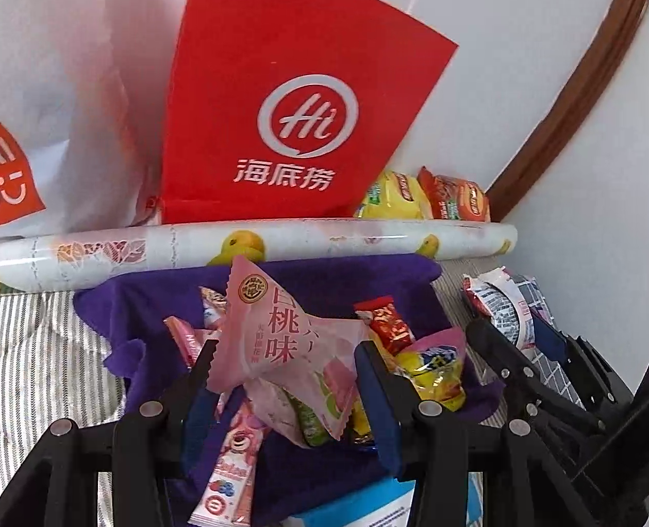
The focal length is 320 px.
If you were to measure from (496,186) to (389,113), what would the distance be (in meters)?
0.530

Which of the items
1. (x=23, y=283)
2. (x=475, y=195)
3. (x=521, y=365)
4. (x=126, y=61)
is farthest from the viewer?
(x=475, y=195)

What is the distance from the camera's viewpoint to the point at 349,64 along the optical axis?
0.208 m

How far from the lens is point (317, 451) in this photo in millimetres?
226

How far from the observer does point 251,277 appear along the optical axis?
4.44 inches

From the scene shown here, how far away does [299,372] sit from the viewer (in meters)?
0.120

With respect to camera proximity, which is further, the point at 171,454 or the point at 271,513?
the point at 271,513

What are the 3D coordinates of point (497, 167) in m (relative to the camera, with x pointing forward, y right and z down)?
(0.620, 0.399, -0.216)

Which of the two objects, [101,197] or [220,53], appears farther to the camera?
[101,197]

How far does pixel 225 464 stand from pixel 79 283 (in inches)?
7.22

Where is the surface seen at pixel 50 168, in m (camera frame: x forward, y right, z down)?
(0.150, -0.186, -0.068)

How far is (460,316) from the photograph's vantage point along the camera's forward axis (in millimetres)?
419

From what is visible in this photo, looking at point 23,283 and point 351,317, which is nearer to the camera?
point 23,283

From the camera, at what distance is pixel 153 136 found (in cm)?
29.1

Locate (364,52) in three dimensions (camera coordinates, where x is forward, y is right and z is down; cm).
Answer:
(20.3, 3.5, -16.1)

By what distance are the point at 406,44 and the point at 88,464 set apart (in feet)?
1.005

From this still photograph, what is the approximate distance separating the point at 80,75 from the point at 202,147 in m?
0.120

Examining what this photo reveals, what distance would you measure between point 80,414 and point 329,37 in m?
0.337

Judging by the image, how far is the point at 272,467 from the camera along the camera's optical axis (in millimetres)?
205

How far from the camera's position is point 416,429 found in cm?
7.3

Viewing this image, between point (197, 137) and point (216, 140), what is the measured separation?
0.65 inches

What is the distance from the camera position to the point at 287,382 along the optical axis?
122 millimetres

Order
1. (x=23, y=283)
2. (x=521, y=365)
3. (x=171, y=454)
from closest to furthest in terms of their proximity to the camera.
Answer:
1. (x=171, y=454)
2. (x=521, y=365)
3. (x=23, y=283)
